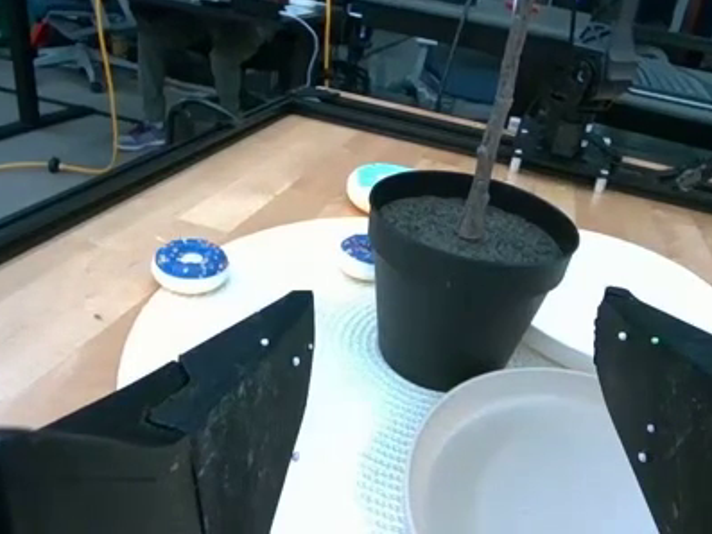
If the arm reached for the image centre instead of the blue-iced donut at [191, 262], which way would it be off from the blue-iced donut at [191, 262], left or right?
right
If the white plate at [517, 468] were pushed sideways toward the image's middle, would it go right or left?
left
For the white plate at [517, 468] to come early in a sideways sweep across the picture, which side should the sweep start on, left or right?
right
